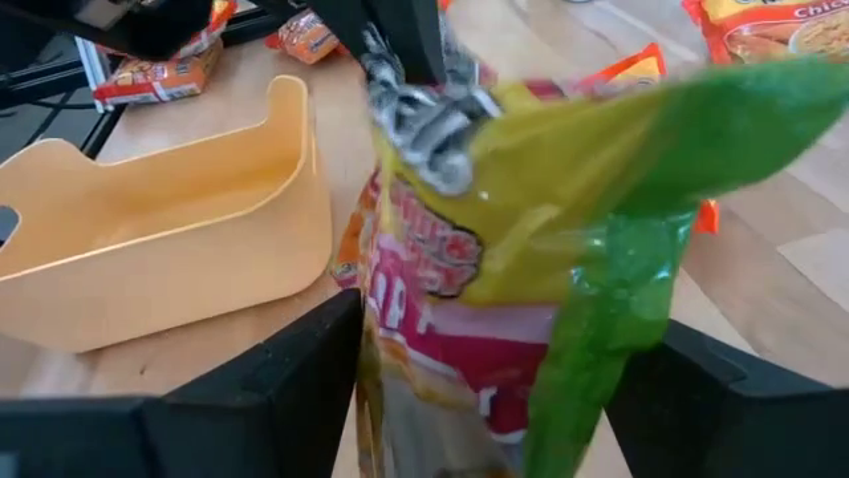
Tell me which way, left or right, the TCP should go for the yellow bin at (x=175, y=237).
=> From what I can see, left.
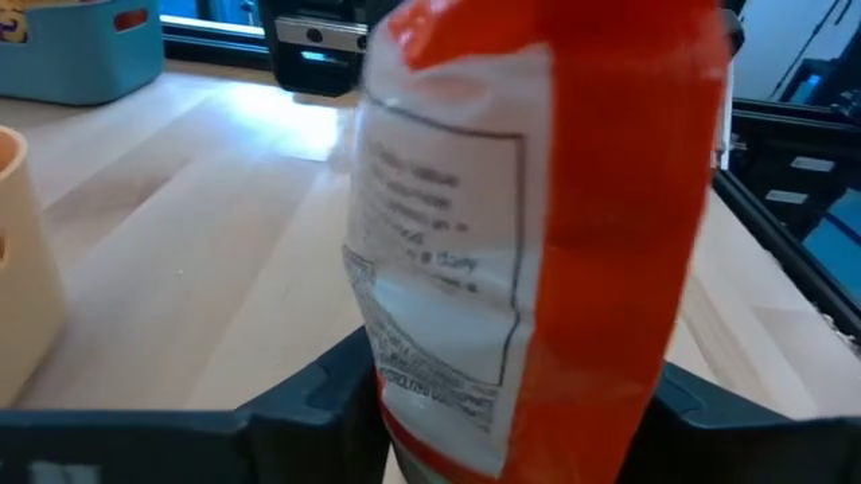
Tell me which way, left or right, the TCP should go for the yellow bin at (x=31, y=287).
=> From what I can see, left.
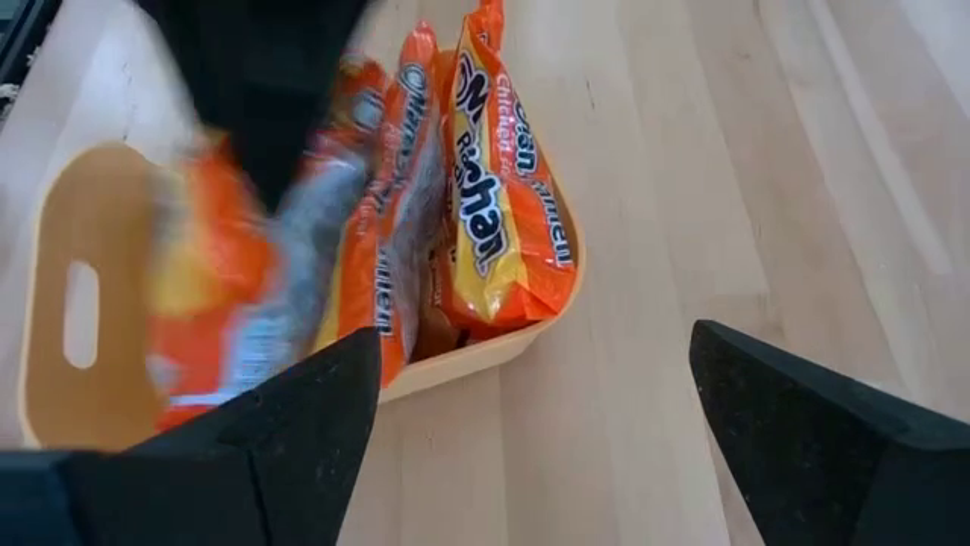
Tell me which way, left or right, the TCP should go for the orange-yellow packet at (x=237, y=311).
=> From what I can see, left.
